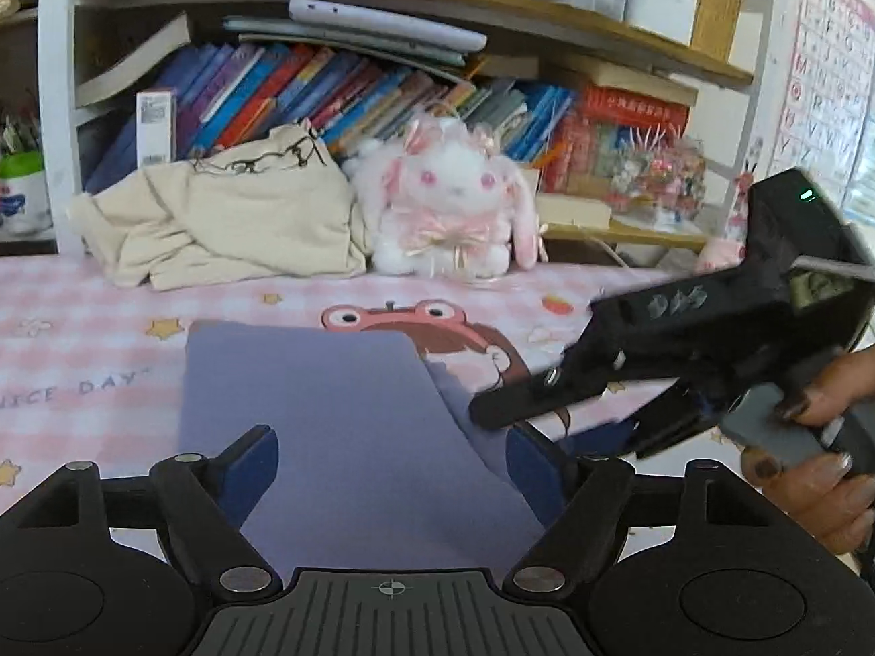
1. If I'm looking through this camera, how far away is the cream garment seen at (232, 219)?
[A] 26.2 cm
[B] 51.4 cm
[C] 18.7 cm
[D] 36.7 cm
B
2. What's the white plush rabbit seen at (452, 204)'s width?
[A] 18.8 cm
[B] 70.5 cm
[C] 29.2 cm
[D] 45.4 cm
A
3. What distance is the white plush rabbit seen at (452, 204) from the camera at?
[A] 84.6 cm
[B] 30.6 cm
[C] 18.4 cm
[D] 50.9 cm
D
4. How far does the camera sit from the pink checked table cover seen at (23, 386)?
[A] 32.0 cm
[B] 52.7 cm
A
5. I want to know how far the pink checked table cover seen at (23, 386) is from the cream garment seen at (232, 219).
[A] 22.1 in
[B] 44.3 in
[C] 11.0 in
C
